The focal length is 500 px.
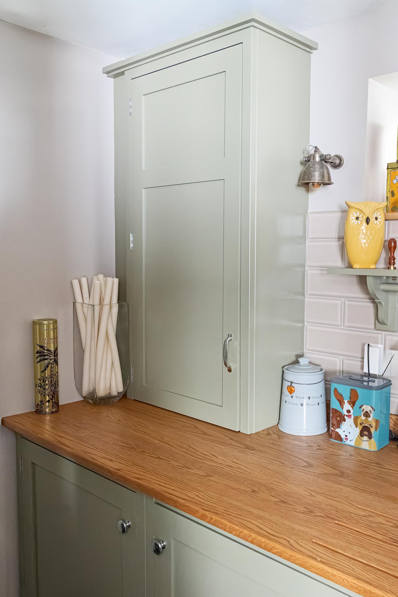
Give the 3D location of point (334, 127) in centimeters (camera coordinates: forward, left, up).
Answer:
(163, -44, 56)

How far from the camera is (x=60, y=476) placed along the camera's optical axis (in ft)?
5.23

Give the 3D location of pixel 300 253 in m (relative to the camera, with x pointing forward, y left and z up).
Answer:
(1.71, -0.35, 0.15)

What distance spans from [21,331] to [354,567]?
1.32 metres

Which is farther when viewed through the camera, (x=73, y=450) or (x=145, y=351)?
(x=145, y=351)

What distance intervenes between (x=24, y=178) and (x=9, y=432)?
91 centimetres

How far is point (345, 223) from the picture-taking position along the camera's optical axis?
152 centimetres

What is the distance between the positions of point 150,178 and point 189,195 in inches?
8.3

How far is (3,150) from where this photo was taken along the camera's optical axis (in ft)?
5.59

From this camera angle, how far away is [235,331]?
1562 mm

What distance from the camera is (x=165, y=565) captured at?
50.1 inches

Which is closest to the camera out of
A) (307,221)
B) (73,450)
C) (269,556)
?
(269,556)

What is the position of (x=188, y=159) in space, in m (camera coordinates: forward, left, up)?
(1.66, 0.03, 0.46)

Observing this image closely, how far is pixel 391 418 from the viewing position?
1.55 meters

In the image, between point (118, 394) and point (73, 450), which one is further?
point (118, 394)

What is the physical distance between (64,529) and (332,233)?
1.31m

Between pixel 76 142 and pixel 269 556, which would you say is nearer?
pixel 269 556

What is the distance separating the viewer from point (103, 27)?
5.76ft

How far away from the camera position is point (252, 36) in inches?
56.9

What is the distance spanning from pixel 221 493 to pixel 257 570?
0.18m

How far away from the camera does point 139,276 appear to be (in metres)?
1.87

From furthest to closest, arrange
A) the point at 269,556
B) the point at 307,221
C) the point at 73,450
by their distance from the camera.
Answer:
the point at 307,221, the point at 73,450, the point at 269,556

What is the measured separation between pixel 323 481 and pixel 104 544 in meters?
0.68
